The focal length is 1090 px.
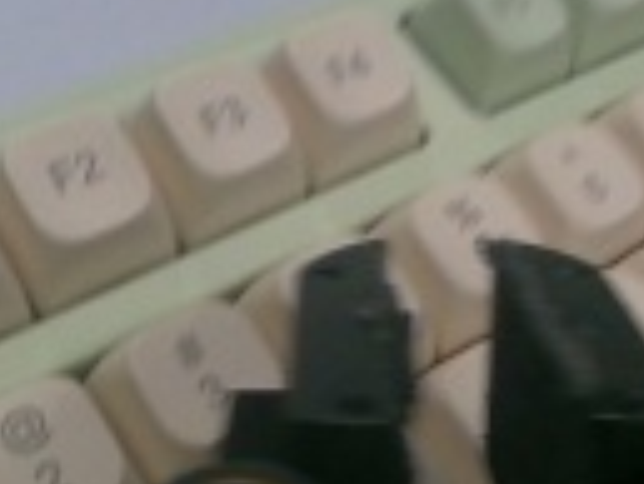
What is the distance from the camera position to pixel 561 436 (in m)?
0.077

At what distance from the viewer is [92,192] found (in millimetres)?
119

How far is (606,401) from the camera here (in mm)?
74

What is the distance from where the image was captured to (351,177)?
139 millimetres

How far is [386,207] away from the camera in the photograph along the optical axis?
136mm

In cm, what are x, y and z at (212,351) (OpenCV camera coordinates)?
(-1.1, 1.2, 11.2)

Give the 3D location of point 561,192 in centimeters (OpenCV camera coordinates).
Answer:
(3.0, -0.6, 13.4)

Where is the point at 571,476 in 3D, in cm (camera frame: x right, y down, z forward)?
(1.7, 1.6, 7.5)

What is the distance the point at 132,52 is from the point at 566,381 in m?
0.130

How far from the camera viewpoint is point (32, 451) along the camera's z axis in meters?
0.102

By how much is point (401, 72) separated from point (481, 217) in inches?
0.96

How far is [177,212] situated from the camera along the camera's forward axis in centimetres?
12.6

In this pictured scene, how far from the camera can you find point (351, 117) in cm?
13.4

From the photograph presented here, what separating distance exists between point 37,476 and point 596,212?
0.243ft

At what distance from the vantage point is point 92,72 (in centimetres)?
18.5
